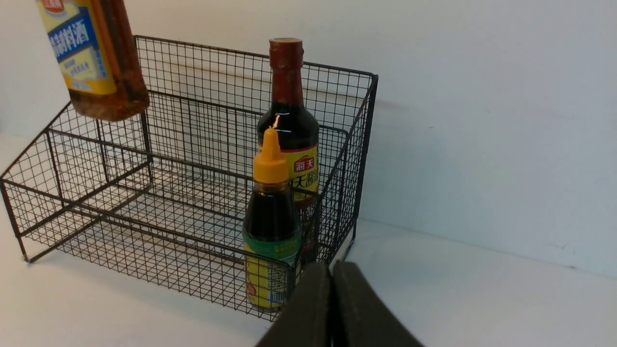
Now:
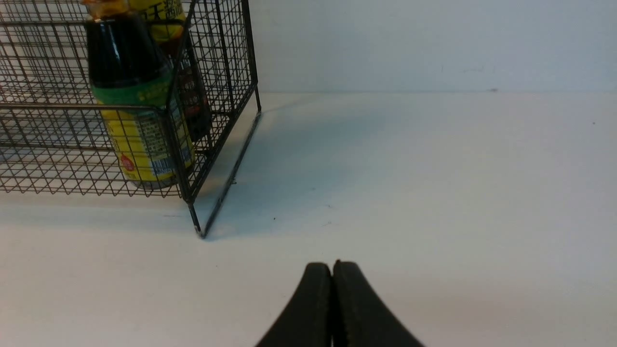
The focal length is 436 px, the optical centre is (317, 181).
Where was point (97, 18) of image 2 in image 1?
[261, 192]
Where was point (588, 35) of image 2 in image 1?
out of view
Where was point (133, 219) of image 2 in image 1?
[240, 323]
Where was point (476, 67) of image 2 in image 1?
[558, 244]
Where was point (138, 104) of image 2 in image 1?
[274, 258]
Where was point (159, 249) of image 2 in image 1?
out of view
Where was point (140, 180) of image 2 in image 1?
[257, 305]
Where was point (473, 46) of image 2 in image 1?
[557, 226]
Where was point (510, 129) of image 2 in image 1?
[579, 315]
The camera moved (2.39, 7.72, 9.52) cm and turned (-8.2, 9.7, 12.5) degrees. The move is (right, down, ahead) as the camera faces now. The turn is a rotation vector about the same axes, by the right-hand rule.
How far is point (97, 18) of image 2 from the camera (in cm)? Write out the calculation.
In image 1: (261, 192)
Lens distortion: small
Corrected for the turn = (261, 192) rotated by (8.2, -9.7, -12.5) degrees = (181, 150)
Parallax in y = 150 - 18 = 132 px
Pixels from centre = 150 - 181 = -31 px
Depth = (focal length * move down - pixels from centre * move ahead) / parallax = (436 * 7.72 - (-31) * 9.52) / 132 = (3365.92 - (-295.12)) / 132 = 3661.04 / 132 = 27.7 cm
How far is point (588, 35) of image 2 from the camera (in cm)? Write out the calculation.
In image 1: out of view, so can't triangulate
Estimated depth ~ 50.9 cm
